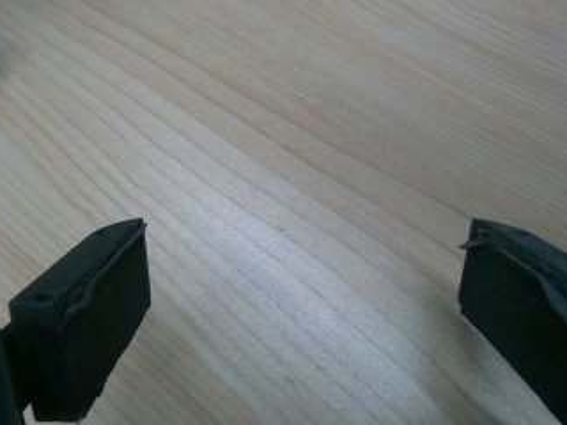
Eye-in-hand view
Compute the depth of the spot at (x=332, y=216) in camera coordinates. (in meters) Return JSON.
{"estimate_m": 0.129}
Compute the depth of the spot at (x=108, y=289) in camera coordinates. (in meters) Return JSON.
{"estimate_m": 0.072}
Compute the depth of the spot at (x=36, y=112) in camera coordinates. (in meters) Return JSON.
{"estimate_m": 0.162}
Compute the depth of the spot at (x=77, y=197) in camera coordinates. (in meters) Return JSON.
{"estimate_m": 0.140}
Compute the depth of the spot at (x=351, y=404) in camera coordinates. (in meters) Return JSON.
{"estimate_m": 0.102}
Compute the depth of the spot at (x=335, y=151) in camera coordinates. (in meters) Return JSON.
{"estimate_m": 0.142}
